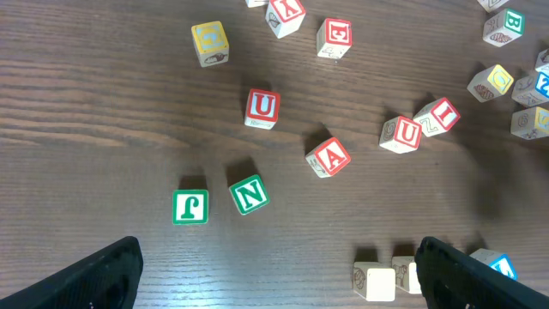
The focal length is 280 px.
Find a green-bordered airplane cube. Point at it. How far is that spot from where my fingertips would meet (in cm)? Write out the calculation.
Where the fingertips would meet: pixel (273, 253), depth ≈ 9.5 cm
Green-bordered airplane cube: pixel (249, 192), depth ≈ 26.0 cm
Ahead = object depth - fingertip depth = 26.0 - 9.5 = 16.5 cm
Right of the fingertips ≈ -2.4 cm
Down from the fingertips ≈ 0.2 cm
Straight-line distance = √(ahead² + right² + down²) = √(16.5² + (-2.4)² + 0.2²) = 16.7 cm
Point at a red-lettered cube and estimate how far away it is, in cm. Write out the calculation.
Pixel: (328, 158)
Opposite edges: (314, 169), (343, 147)
Size in the image = √((343 - 314)² + (169 - 147)²) = 36 px
True size ≈ 3.7 cm
Distance = focal length × true size / size in the image = 280 × 3.7 / 36 = 28.8 cm
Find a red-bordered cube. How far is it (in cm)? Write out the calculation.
Pixel: (401, 133)
Opposite edges: (382, 129), (419, 140)
Size in the image = √((419 - 382)² + (140 - 129)²) = 39 px
True size ≈ 4.1 cm
Distance = focal length × true size / size in the image = 280 × 4.1 / 39 = 29.4 cm
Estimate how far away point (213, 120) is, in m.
0.295
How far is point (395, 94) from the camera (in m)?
0.341
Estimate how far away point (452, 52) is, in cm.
36.7
